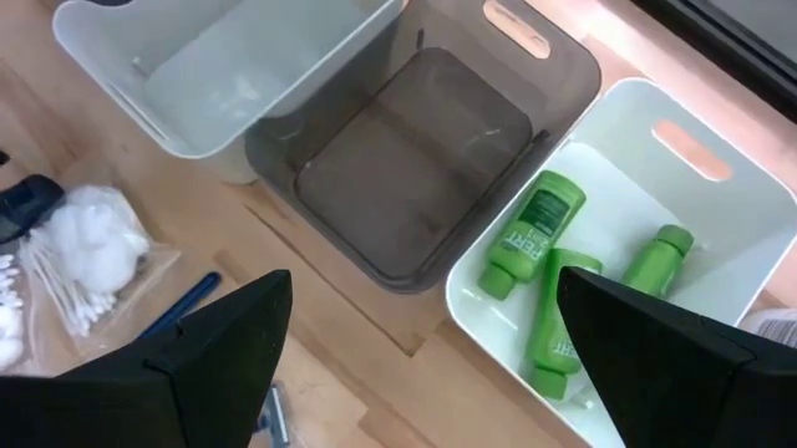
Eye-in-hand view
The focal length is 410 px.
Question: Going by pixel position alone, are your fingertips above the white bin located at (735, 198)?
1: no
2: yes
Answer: 1

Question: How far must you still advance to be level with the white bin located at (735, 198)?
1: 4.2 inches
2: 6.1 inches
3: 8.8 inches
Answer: 2

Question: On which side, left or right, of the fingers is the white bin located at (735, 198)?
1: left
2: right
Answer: 2

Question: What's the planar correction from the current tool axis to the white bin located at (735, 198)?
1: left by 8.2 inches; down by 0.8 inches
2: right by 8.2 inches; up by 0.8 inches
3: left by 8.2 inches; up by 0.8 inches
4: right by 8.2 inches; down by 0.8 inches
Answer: 4

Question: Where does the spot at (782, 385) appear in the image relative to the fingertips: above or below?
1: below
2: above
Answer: 1

